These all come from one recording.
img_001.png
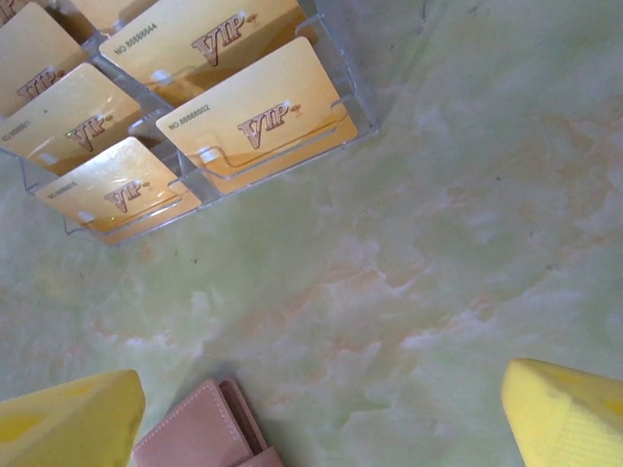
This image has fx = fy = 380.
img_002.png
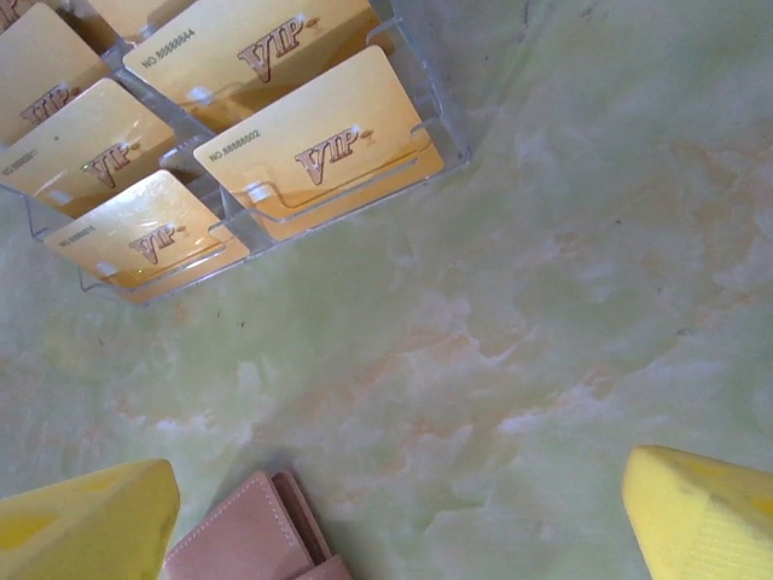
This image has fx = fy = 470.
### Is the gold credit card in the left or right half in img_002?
left

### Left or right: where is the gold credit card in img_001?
left

